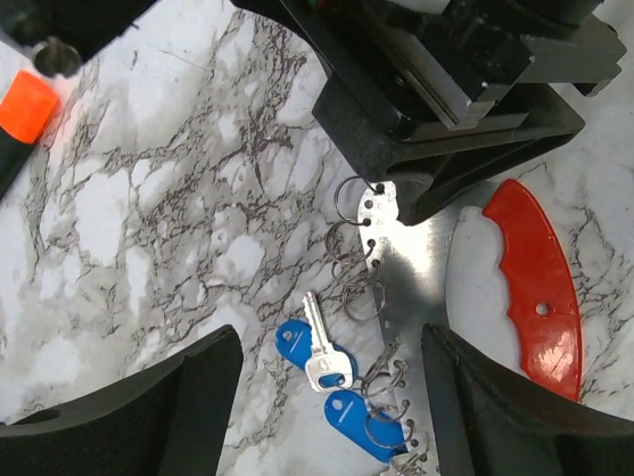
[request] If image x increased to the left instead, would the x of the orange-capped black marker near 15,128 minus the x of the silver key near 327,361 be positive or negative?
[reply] positive
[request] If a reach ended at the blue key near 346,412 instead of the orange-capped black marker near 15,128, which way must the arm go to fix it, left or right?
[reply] left
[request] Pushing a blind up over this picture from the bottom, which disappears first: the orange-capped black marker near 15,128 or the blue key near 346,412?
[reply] the blue key
